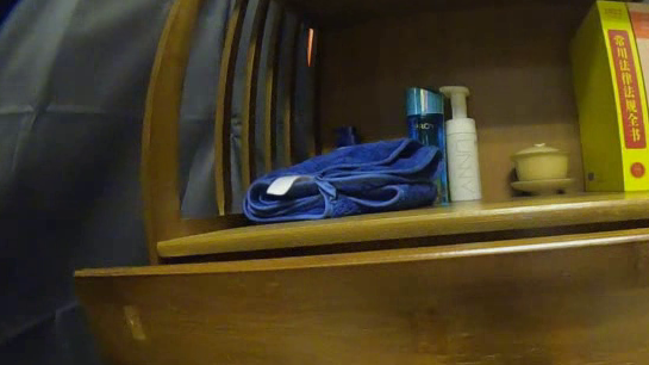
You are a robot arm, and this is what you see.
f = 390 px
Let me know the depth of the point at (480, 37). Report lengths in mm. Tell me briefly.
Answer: From the viewpoint of this photo, the point at (480, 37) is 636 mm away.
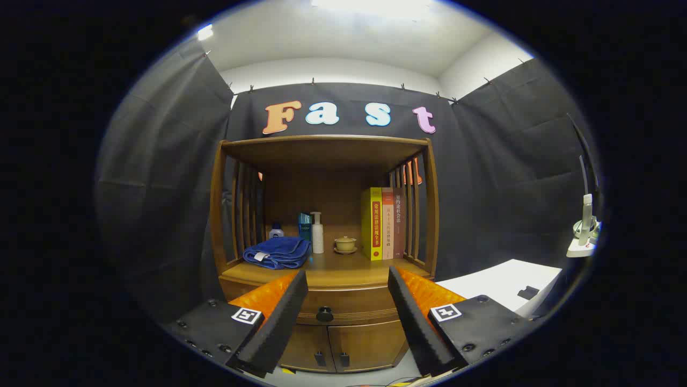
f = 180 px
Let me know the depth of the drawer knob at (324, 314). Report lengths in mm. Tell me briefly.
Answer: From the viewpoint of this photo, the drawer knob at (324, 314) is 374 mm away.
